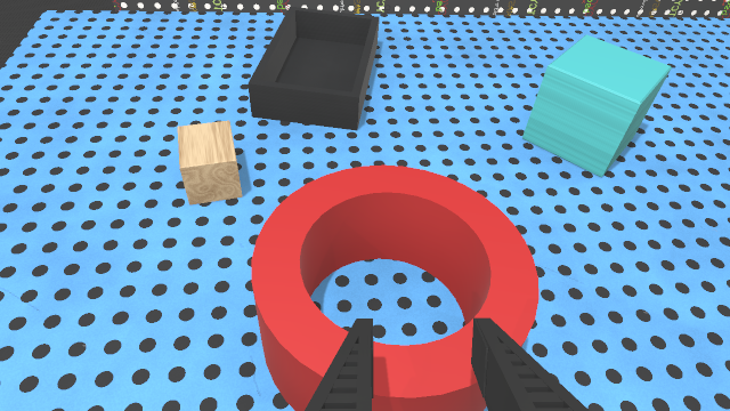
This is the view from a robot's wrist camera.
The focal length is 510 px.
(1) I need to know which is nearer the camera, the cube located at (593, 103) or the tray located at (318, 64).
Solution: the cube
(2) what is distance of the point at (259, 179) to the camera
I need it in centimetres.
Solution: 29.9 cm
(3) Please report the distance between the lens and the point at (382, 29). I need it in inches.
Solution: 17.3 in
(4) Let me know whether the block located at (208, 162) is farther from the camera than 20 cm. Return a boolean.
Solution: true
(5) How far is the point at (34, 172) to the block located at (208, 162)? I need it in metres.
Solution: 0.112 m
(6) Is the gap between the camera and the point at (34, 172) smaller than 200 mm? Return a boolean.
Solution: false
